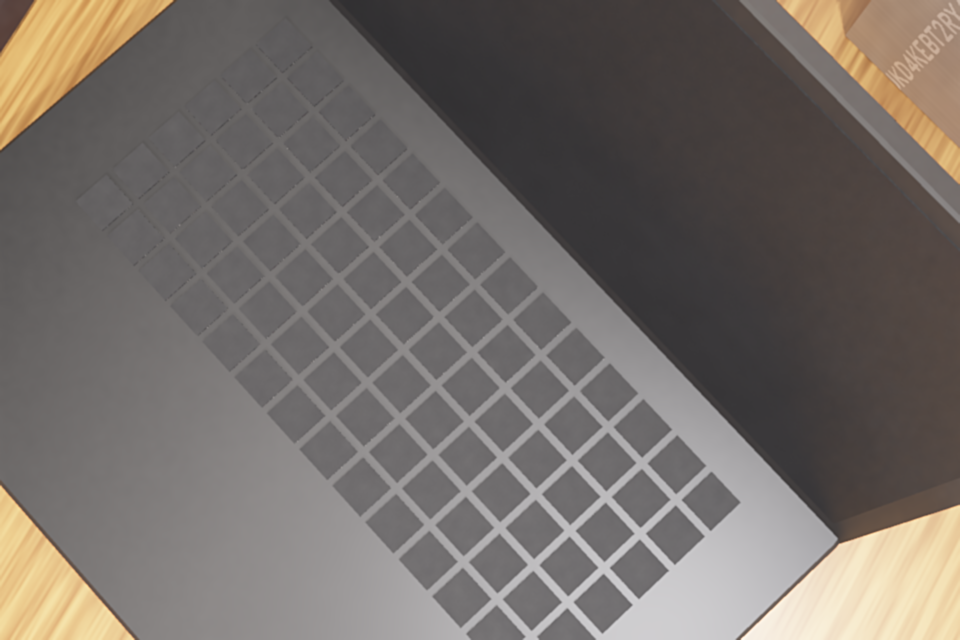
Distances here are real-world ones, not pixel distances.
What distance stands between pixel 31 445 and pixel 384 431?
0.137 m

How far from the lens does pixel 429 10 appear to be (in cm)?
51.0

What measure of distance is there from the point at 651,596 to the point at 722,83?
22.5 cm

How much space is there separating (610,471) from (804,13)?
0.206 metres

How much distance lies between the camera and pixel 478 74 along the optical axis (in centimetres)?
51.4

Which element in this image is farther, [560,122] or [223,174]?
[223,174]

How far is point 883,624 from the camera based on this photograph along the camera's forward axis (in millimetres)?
554

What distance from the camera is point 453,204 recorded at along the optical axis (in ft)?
1.851

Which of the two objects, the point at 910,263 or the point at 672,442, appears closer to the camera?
the point at 910,263

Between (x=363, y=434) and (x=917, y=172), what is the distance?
0.260 meters

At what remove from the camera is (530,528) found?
0.546 metres

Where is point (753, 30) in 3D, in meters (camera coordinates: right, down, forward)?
(0.071, -0.075, 0.371)

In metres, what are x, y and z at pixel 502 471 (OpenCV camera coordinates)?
(0.009, 0.058, 0.550)

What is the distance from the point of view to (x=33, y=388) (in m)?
0.555

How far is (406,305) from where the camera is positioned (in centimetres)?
55.9

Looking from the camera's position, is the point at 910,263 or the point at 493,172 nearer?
the point at 910,263

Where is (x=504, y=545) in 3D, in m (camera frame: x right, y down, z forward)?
(0.009, 0.086, 0.546)

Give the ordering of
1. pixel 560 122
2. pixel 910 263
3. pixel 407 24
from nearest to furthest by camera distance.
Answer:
1. pixel 910 263
2. pixel 560 122
3. pixel 407 24

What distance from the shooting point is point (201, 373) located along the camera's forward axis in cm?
55.6

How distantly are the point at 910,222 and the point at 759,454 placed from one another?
193 mm

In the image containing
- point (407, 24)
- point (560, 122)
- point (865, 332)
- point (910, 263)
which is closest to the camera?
point (910, 263)

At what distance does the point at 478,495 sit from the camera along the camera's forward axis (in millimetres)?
548
